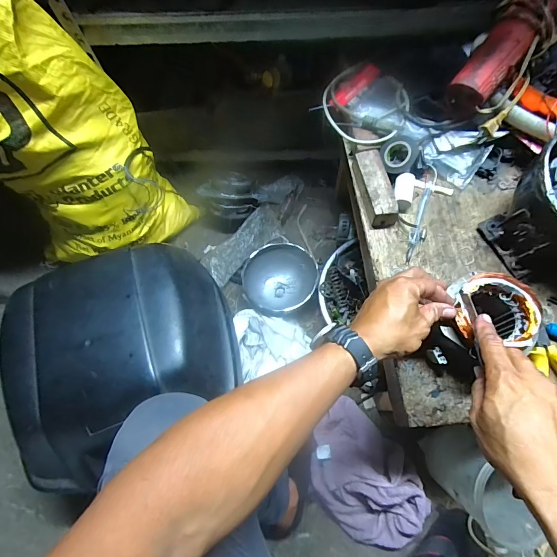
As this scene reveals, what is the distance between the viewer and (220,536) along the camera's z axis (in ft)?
0.850

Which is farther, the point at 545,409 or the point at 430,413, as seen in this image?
the point at 430,413

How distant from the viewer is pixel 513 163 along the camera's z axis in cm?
57.3

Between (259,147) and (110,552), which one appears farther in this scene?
(259,147)

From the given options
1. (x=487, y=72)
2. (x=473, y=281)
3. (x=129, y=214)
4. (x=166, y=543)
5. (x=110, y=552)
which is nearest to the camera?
(x=110, y=552)

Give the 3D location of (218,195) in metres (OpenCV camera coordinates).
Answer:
(-0.146, -0.204, 0.841)

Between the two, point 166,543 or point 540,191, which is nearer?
point 166,543

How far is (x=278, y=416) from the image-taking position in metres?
0.293

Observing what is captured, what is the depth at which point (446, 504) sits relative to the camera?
672 mm

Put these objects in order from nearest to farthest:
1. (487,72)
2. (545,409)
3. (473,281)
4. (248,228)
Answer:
1. (545,409)
2. (473,281)
3. (487,72)
4. (248,228)

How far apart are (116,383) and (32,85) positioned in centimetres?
48.2

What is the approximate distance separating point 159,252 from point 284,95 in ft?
1.780

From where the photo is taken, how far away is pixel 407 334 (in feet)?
1.176

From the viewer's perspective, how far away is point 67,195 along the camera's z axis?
70.1 cm

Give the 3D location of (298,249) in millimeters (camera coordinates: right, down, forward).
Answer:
(48, -70, 825)

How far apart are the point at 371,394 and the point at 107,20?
90.2cm

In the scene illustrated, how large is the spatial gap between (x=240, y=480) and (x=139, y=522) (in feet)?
0.243

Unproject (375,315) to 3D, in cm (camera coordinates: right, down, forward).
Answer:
(10.4, 4.0, 37.0)

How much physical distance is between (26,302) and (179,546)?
1.647ft

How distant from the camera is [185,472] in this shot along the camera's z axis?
0.246 m

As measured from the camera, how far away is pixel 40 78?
543 mm

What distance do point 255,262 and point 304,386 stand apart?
532mm

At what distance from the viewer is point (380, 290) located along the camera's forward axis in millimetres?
388
